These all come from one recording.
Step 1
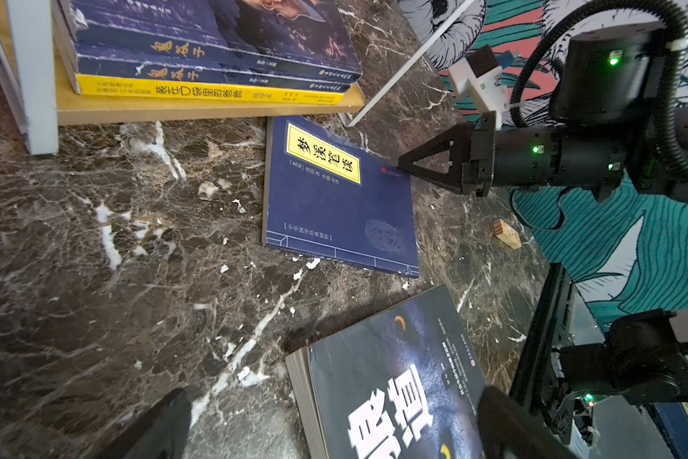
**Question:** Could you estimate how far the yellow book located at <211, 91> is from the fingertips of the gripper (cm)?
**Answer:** 19.8 cm

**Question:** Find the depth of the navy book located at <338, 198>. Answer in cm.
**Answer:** 29.6 cm

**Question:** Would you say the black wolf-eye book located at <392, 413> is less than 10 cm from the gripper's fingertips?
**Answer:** no

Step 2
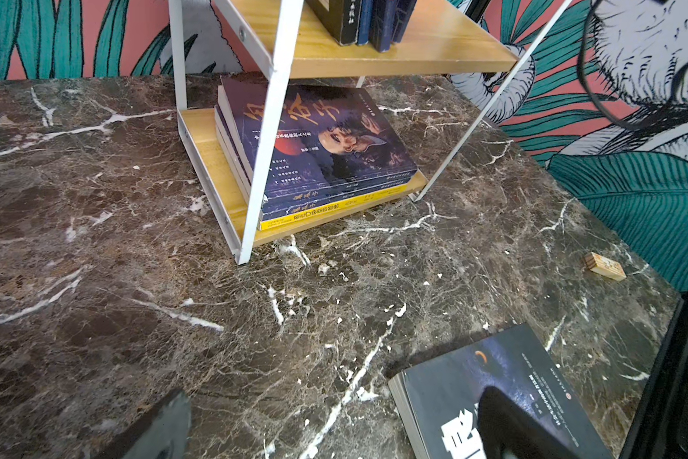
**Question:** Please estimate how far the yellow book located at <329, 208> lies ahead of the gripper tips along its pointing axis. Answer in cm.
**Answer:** 25.6 cm

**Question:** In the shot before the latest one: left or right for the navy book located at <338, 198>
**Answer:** right

